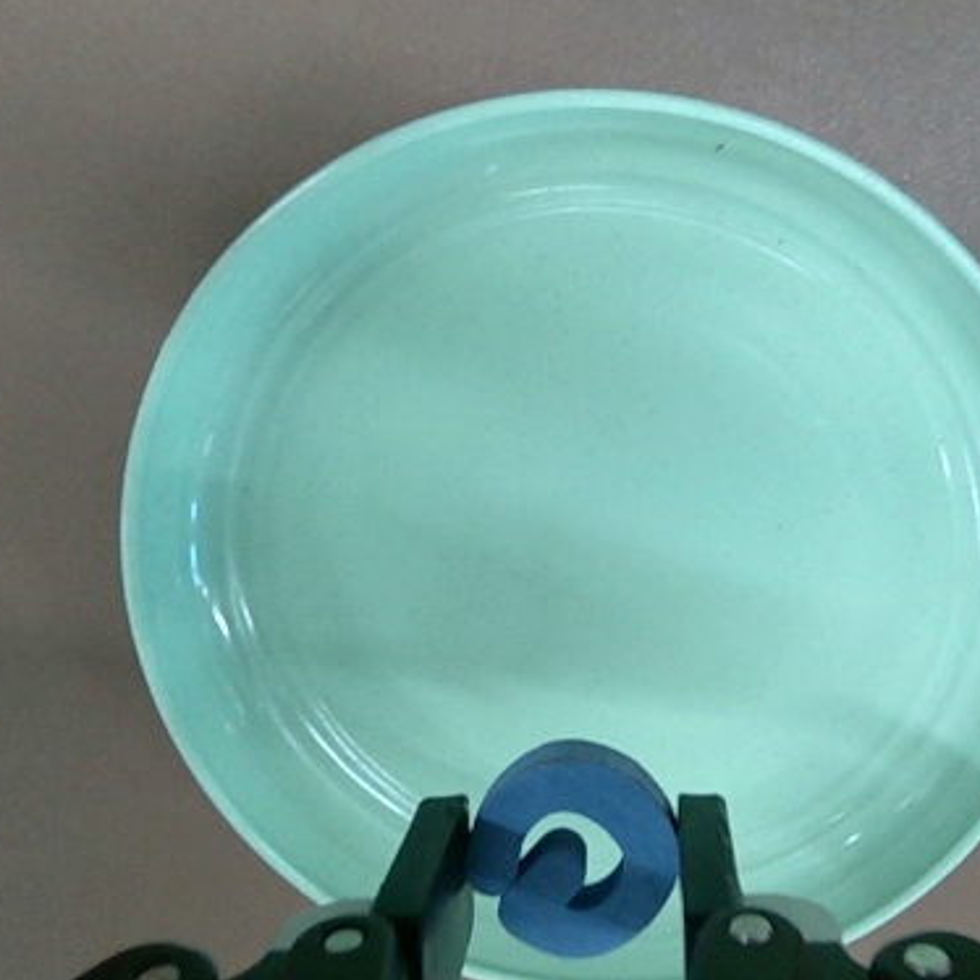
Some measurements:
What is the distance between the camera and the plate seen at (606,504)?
About 224 mm.
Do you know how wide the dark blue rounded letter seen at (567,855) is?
Somewhere near 31 mm.
